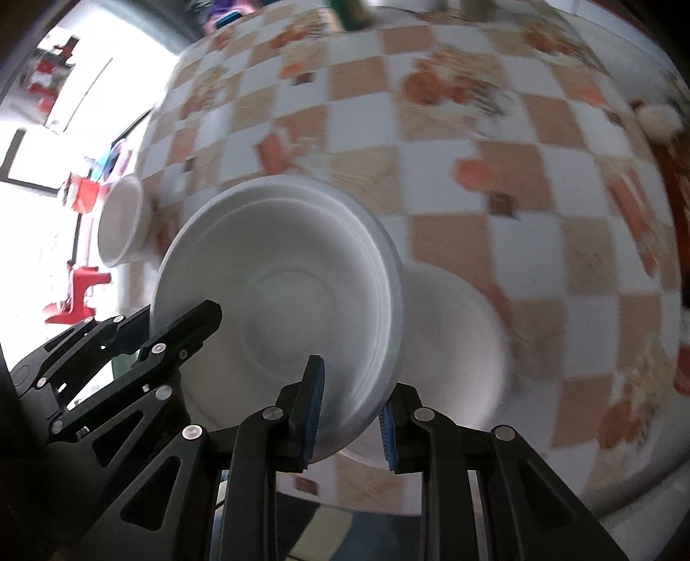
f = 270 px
Euclidean the spot at (320,176)–the spot at (572,276) (cm) = 24.7
measured depth of the spot at (320,176) (cm) = 23.4
the spot at (437,203) to the spot at (373,148) straight line (cm) = 7.8
depth to the spot at (491,158) (cm) = 19.0
